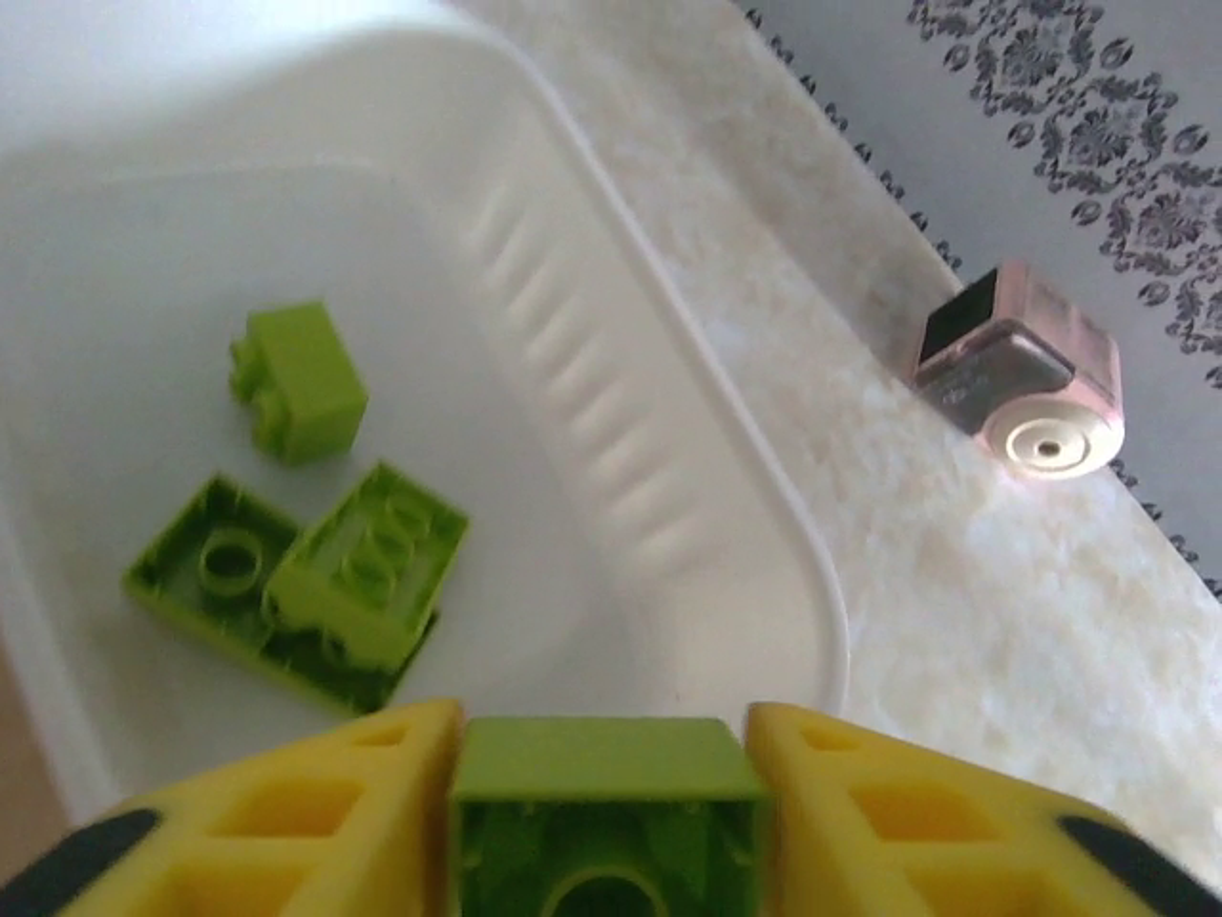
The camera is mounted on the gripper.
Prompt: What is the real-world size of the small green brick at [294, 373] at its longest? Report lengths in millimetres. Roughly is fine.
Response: 40

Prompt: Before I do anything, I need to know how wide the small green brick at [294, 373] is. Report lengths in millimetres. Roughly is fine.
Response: 26

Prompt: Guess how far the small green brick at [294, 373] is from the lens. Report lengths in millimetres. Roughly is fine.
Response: 185

